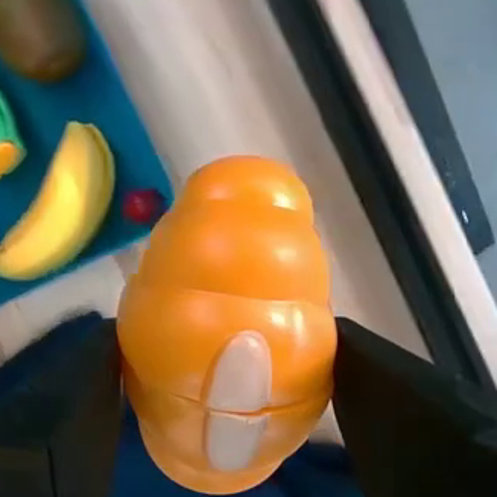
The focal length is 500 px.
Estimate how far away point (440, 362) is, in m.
0.27
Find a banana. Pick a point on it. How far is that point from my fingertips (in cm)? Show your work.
Where the fingertips would meet: at (232, 341), depth: about 10.9 cm
Banana: at (58, 205), depth: about 25.5 cm
Forward = object depth - fingertip depth = 25.5 - 10.9 = 14.6 cm
Right of the fingertips: about -7.6 cm
Down from the fingertips: about -4.5 cm
Total distance = sqrt(forward^2 + right^2 + down^2) = sqrt(14.6^2 + (-7.6)^2 + (-4.5)^2) = 17.1 cm
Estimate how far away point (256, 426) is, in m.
0.09
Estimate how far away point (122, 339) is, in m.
0.09
